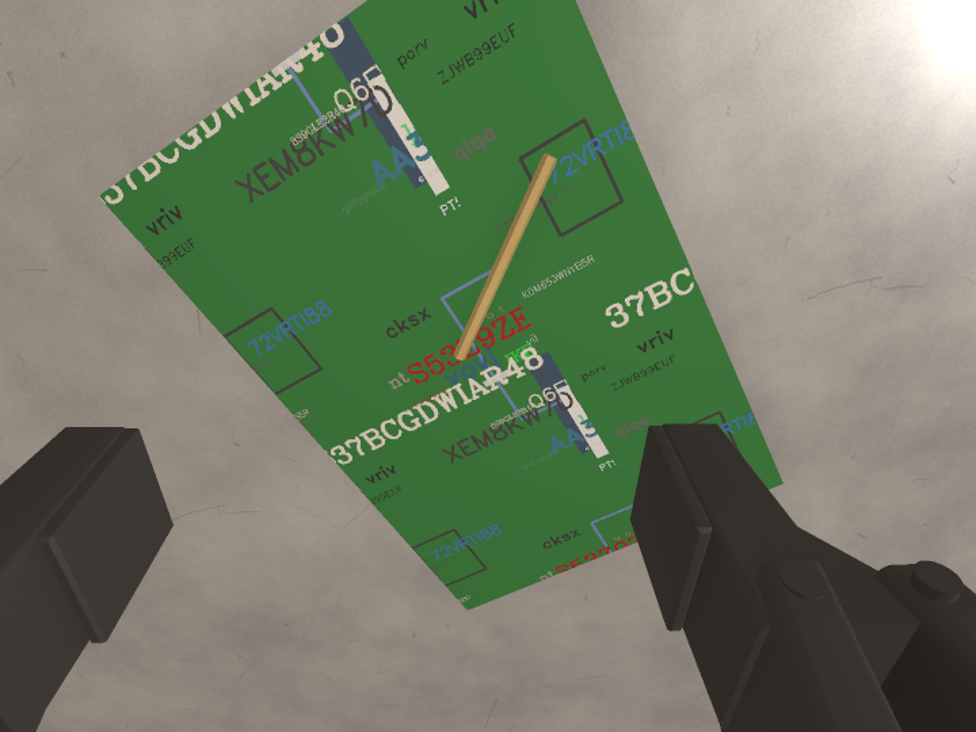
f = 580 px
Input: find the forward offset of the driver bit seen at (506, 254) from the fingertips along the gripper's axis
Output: 10.4 cm
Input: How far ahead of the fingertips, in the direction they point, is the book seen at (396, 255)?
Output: 10.9 cm
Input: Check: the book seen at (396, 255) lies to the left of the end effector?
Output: yes
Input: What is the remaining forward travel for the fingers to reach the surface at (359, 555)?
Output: 11.9 cm
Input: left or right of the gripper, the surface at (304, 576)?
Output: left
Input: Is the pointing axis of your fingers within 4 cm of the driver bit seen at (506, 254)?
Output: yes
